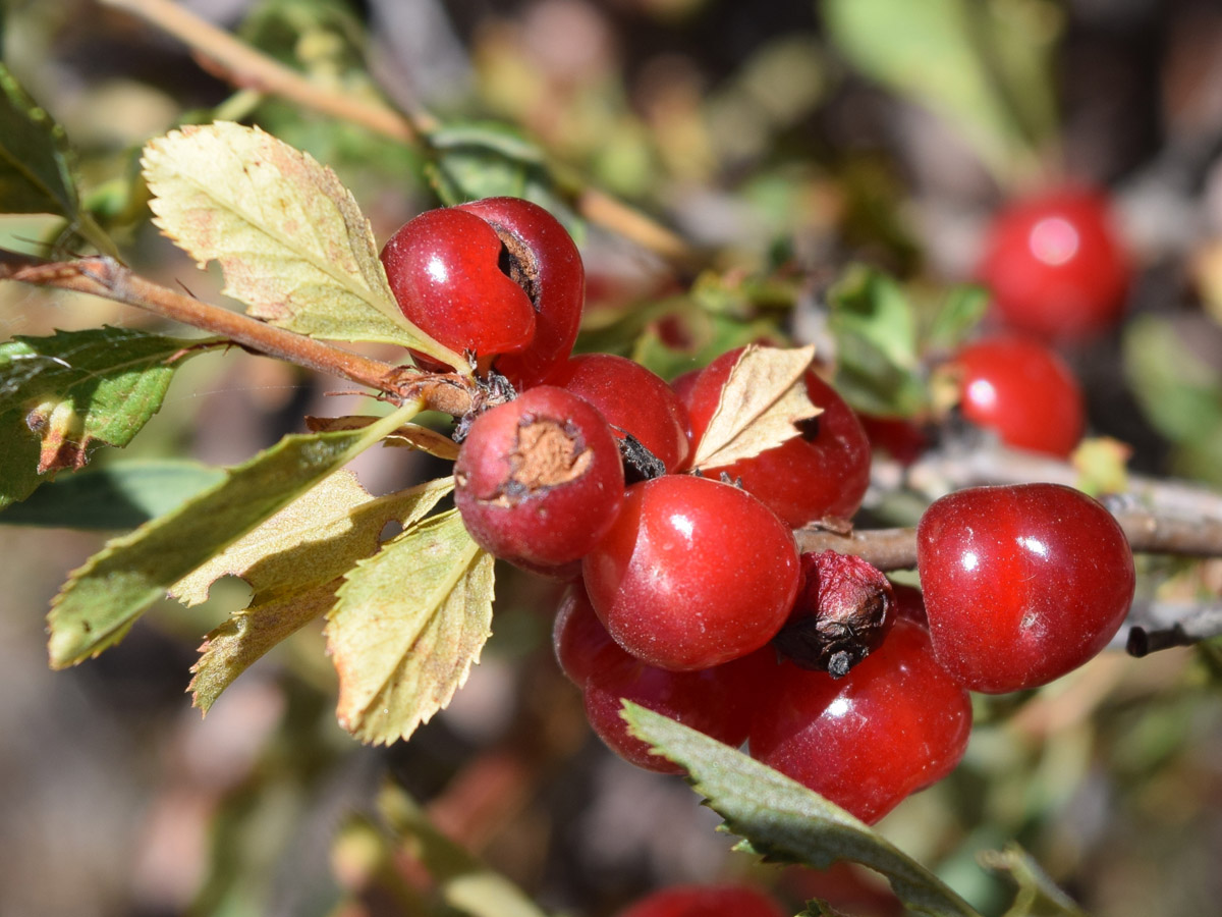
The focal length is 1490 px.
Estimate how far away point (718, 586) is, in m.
0.067
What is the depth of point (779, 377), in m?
0.074
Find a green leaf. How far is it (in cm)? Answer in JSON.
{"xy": [190, 537], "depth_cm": 6.3}
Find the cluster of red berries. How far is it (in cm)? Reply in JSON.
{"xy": [731, 540], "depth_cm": 6.7}
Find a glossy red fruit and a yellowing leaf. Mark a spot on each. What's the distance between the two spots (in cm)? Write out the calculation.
Glossy red fruit: pixel (867, 725), depth ≈ 7.3 cm
Yellowing leaf: pixel (276, 233), depth ≈ 6.8 cm
Difference across the image ≈ 3.6 cm
Depth difference = 7.3 - 6.8 = 0.5 cm
Straight-line distance = √(difference across the image² + depth difference²) = √(3.6² + 0.5²) = 3.6 cm
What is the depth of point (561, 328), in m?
0.073
